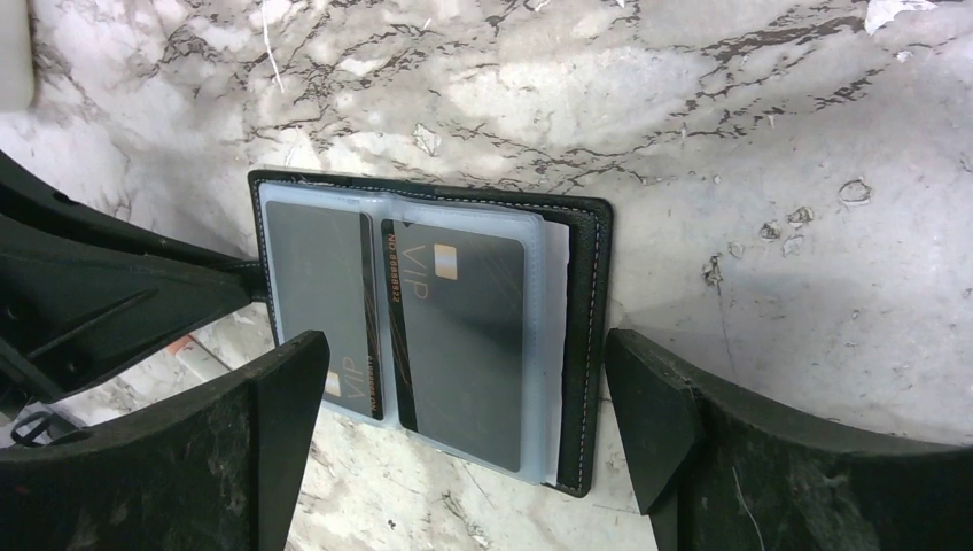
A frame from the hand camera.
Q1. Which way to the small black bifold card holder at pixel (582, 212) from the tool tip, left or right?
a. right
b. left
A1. a

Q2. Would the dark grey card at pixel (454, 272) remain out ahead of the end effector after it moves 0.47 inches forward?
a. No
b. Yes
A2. b

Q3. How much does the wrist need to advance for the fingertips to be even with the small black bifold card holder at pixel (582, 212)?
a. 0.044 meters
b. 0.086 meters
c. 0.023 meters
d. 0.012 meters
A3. c

